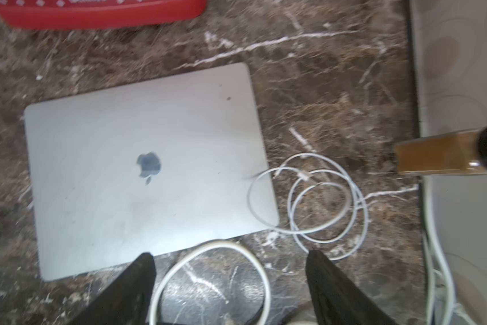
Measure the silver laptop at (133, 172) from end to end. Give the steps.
Actual size: about 30.2 cm
Edges: (33, 193), (263, 147)
Size in the image = sqrt((263 - 33)^2 + (193 - 147)^2) = 235 px
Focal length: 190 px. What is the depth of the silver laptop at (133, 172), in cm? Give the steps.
Distance = focal length * actual size / size in the image = 190 * 30.2 / 235 = 24.4 cm
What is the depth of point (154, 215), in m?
0.244
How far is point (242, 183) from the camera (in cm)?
25.1
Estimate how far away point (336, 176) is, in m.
0.267
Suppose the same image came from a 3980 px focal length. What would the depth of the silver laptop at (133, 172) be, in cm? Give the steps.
Distance = focal length * actual size / size in the image = 3980 * 30.2 / 235 = 511.5 cm
